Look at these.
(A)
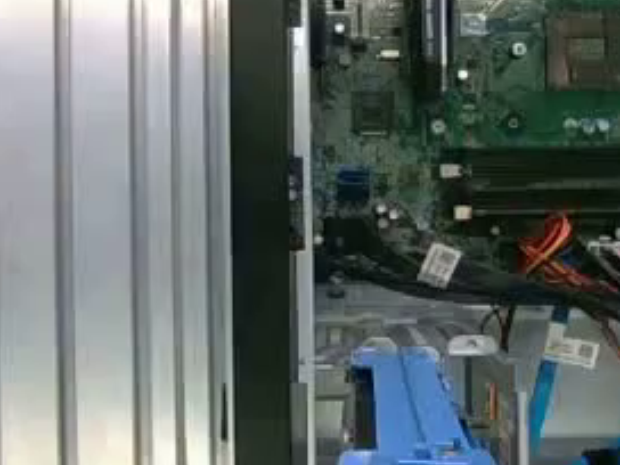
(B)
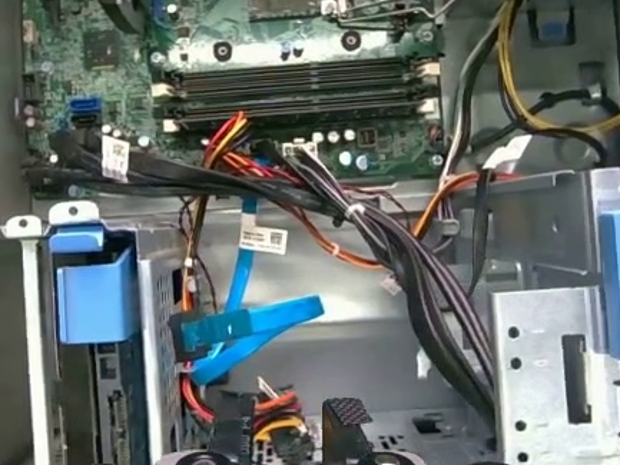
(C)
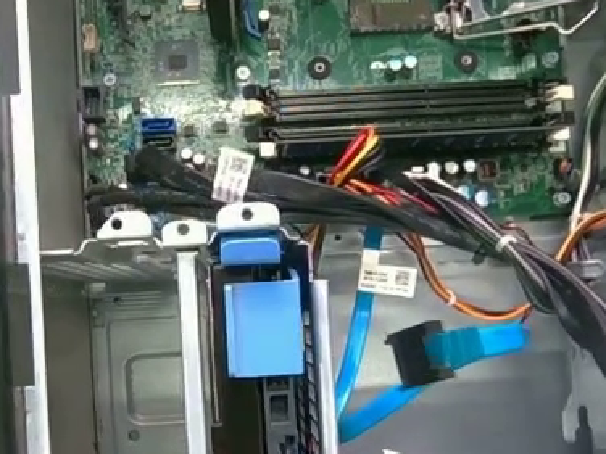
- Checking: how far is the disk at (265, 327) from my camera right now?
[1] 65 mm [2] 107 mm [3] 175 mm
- 3
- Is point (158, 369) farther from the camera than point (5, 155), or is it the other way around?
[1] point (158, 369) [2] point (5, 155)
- 1
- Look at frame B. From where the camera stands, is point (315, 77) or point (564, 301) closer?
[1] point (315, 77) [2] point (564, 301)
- 2
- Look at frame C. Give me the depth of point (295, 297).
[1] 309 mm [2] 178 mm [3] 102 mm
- 2
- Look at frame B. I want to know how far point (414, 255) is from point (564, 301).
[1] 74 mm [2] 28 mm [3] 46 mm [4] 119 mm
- 1
